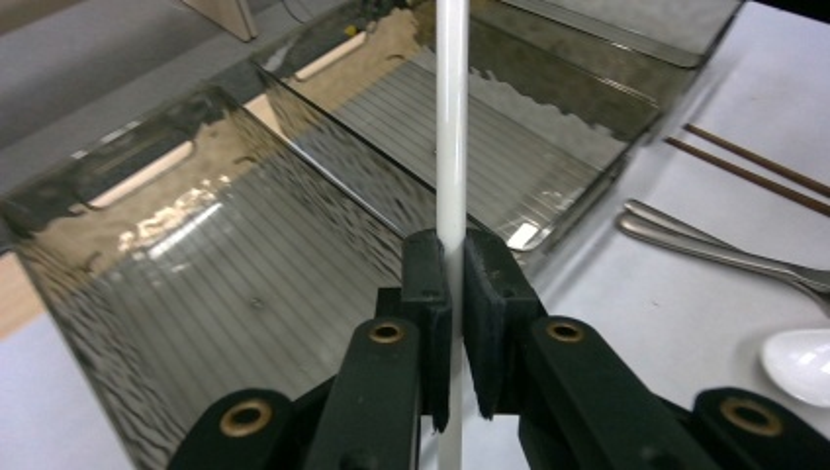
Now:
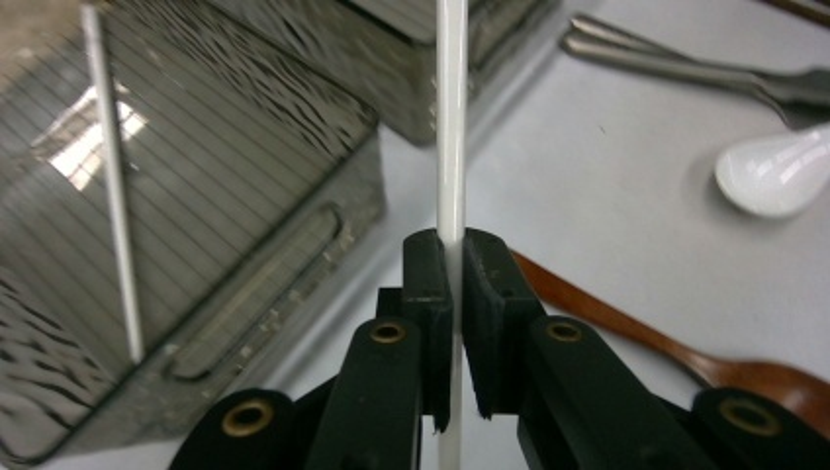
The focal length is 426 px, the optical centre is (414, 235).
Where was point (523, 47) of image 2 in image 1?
[584, 225]
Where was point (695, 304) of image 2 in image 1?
out of view
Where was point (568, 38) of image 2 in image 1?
[623, 219]
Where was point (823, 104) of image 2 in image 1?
out of view
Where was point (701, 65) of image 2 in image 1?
[742, 256]
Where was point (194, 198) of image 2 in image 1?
[306, 333]
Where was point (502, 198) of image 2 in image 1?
hidden
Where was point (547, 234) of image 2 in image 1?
hidden
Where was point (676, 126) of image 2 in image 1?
[722, 307]
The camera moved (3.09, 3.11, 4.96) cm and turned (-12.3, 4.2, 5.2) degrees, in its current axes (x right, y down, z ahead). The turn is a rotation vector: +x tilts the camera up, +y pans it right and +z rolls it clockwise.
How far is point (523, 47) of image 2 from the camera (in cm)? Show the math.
Match in image 1: (584, 225)
Lens distortion: small
Without the rotation = (584, 225) rotated by (12.3, -4.2, -5.2) degrees = (548, 119)
Parallax in y = 119 - 47 = 72 px
Pixels from centre = 119 - 235 = -116 px
Depth = (focal length * move down - pixels from centre * move ahead) / parallax = (426 * 3.11 - (-116) * 4.96) / 72 = (1324.86 - (-575.36)) / 72 = 1900.22 / 72 = 26.4 cm
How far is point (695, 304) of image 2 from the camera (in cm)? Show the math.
Match in image 1: out of view, so can't triangulate
Depth by eye: about 20.7 cm
